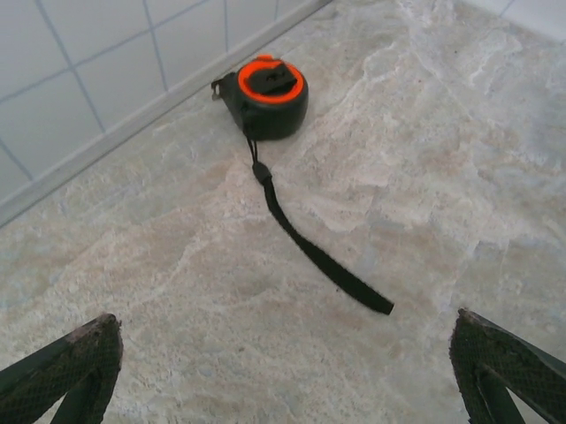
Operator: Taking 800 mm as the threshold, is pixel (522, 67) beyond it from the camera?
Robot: nope
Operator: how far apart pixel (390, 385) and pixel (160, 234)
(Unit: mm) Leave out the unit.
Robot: 152
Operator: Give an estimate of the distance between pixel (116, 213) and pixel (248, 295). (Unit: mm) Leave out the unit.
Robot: 97
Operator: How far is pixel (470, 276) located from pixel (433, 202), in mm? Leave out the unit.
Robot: 54
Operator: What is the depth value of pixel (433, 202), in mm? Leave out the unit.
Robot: 239
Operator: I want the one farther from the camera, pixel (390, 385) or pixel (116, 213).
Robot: pixel (116, 213)
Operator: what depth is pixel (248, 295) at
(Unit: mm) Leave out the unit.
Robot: 194
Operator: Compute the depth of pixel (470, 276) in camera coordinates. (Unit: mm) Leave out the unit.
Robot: 212
